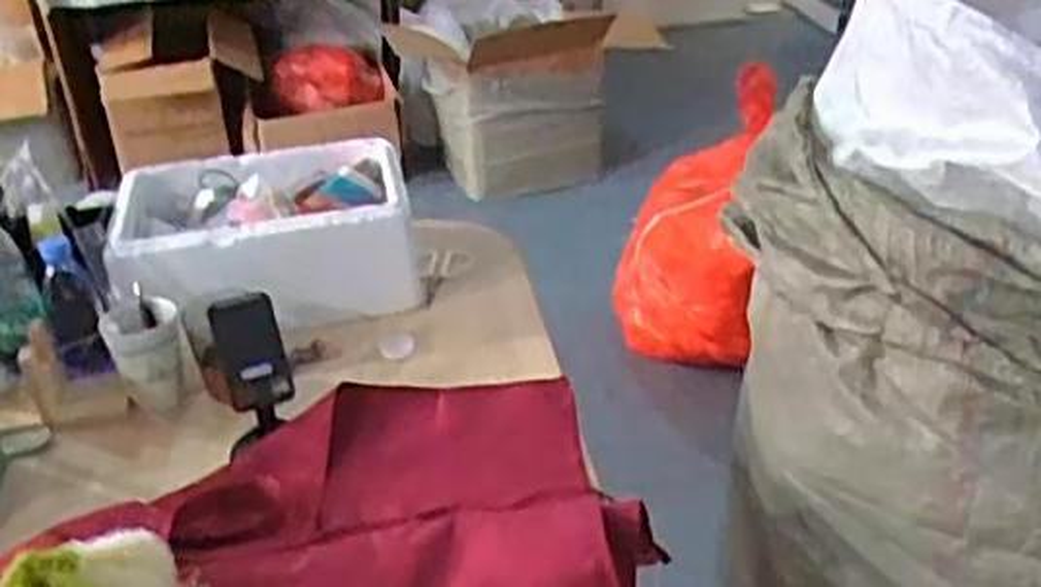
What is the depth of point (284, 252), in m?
1.333
